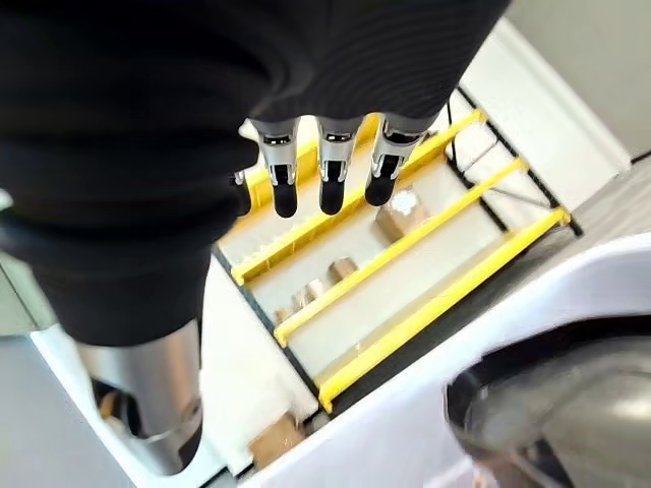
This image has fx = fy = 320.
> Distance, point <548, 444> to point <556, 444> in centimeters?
~0.3 centimeters
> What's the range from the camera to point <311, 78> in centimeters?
~7.2 centimeters
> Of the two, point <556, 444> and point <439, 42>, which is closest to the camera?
point <439, 42>
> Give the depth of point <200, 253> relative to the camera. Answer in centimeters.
~6.4 centimeters
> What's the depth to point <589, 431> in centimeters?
~13.9 centimeters
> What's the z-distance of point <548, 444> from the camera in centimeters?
~14.2 centimeters
